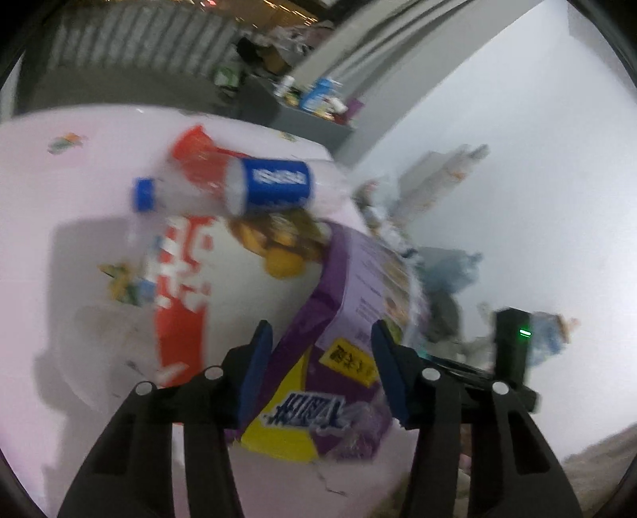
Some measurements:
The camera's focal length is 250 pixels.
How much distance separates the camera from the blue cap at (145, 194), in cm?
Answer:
Somewhere near 15.9 centimeters.
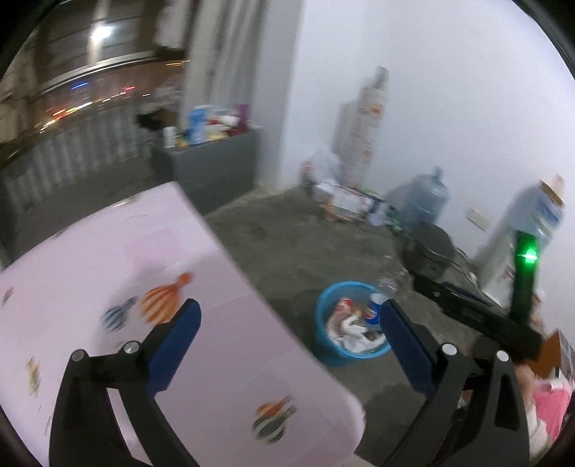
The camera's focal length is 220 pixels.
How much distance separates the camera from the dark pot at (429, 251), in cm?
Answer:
Somewhere near 89.5 centimeters.
